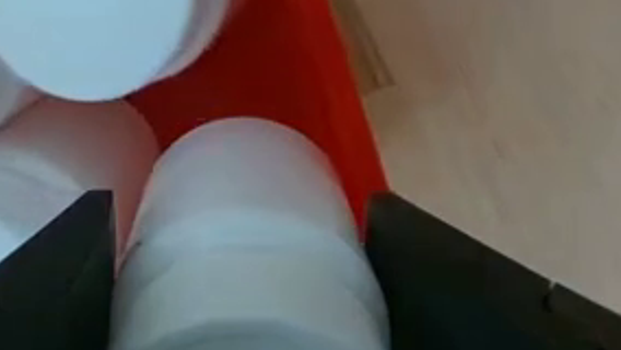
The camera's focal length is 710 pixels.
Are the camera and the spot at (254, 320) separated by more than 6 inches? Write 1 for yes and 0 for no.
Answer: 0
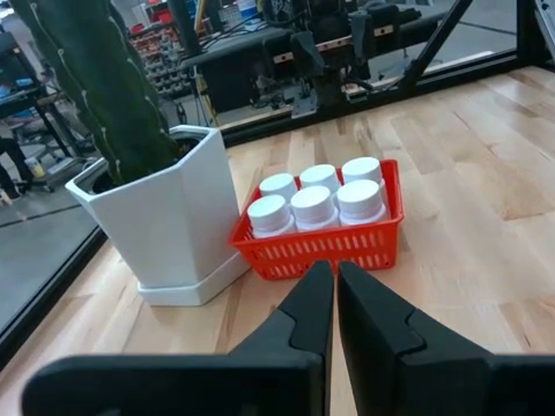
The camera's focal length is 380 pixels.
Are the camera and the spot at (441, 230) separated by more than 20 inches? Write 1 for yes and 0 for no.
Answer: 0
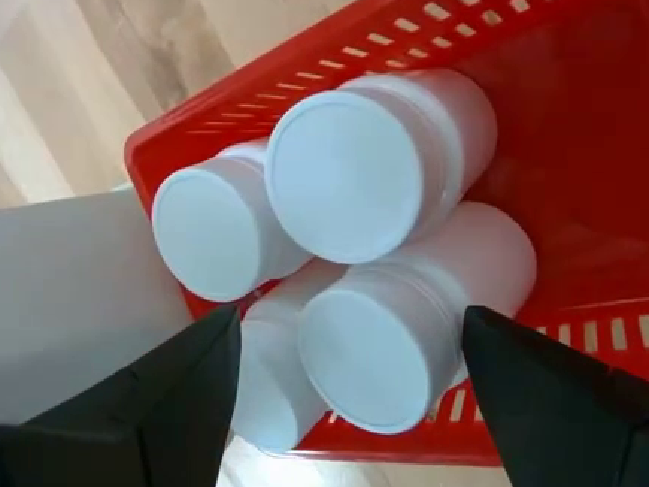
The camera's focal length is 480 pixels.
Are the camera and the spot at (584, 378) separated by more than 2 inches? Write 1 for yes and 0 for no.
Answer: 1
